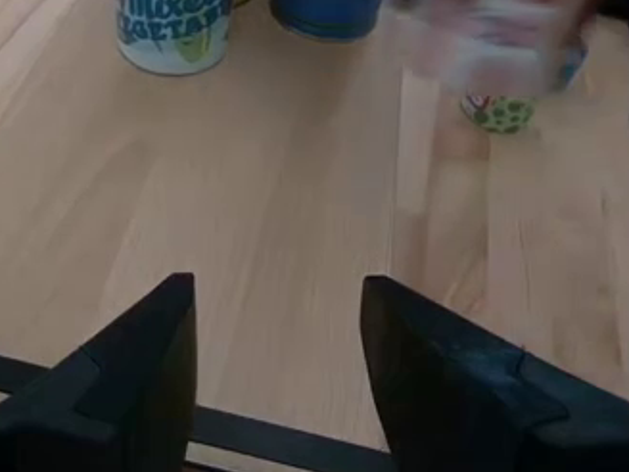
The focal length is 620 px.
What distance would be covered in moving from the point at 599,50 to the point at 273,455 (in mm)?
633

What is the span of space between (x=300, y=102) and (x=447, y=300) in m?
0.198

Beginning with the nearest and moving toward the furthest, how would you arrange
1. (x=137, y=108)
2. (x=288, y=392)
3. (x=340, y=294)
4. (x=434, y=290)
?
(x=288, y=392) → (x=340, y=294) → (x=137, y=108) → (x=434, y=290)

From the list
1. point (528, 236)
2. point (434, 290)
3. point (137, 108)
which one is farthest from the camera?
point (528, 236)

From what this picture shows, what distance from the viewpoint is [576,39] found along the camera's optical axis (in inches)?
9.04

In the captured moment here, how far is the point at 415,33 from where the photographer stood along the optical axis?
236 mm

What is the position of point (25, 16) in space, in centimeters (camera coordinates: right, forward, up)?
(-27.5, 55.0, 20.9)

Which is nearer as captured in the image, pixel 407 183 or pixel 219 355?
pixel 219 355

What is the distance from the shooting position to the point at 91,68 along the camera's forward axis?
1.036ft

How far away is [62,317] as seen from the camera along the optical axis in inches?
9.19

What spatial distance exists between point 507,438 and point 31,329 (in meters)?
0.206

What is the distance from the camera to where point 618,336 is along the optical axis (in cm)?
46.7

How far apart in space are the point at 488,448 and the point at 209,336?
7.19 inches

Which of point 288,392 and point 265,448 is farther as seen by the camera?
point 288,392

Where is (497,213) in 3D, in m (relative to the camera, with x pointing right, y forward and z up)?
(0.142, 0.513, 0.018)

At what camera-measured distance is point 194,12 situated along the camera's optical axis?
296 mm

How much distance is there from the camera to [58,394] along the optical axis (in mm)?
62

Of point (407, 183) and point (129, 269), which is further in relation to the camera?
point (407, 183)

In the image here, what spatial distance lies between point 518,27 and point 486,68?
17 mm

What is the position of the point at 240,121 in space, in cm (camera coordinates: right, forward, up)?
(-3.9, 31.3, 5.8)

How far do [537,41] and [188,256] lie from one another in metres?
0.156

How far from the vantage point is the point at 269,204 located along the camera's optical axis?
0.286m

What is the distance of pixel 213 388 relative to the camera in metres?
0.230
